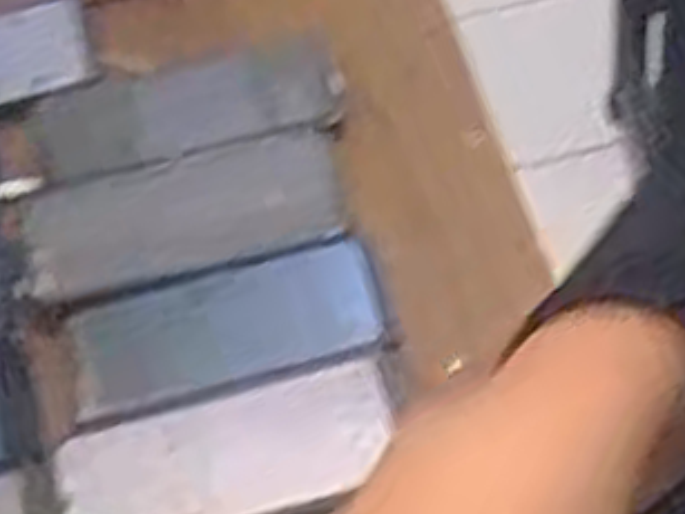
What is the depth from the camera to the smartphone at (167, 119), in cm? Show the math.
Edges: (31, 140), (341, 74)
True size parallel to the image plane ≈ 18.5 cm
Apparent size = √((341 − 31)² + (140 − 74)²) = 317 px
Focal length ≈ 1560 px
Depth = focal length × true size / apparent size = 1560 × 18.5 / 317 = 91.0 cm
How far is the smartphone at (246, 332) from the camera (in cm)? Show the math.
Edges: (77, 371), (379, 287)
True size parallel to the image plane ≈ 16.1 cm
Apparent size = √((379 − 77)² + (371 − 287)²) = 313 px
Depth = focal length × true size / apparent size = 1560 × 16.1 / 313 = 80.2 cm
